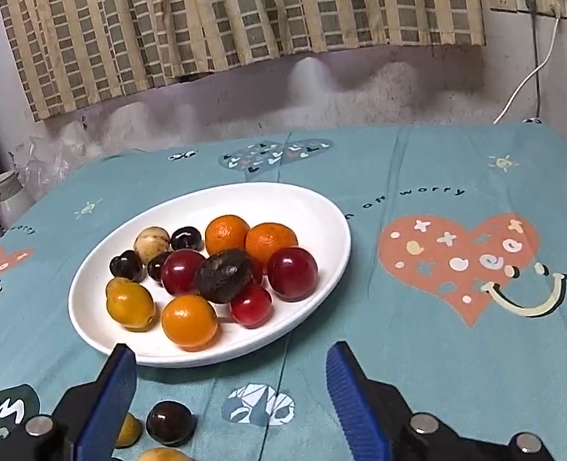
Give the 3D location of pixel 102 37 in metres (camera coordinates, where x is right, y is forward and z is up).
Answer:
(-0.551, 1.000, 0.629)

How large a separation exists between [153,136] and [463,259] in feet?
3.709

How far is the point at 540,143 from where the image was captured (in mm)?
450

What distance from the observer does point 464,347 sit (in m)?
0.223

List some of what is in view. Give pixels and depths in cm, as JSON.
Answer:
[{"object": "white plate", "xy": [320, 220], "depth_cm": 35.8}]

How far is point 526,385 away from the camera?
18.6 cm

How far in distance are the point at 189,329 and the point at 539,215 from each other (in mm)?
339

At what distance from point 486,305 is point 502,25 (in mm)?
954

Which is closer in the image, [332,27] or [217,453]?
[217,453]

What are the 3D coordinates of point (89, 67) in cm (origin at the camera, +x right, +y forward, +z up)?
(-61.2, 104.4, 54.9)

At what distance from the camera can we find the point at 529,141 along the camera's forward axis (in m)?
0.455

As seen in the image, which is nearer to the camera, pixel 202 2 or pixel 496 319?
pixel 496 319

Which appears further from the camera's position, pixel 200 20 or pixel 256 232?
pixel 200 20

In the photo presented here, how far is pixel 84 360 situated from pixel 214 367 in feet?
0.385

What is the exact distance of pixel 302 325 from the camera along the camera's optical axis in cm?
27.3

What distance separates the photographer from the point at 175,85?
109.5cm

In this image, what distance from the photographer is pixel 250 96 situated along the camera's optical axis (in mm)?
1080

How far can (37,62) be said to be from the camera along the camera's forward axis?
1.043m
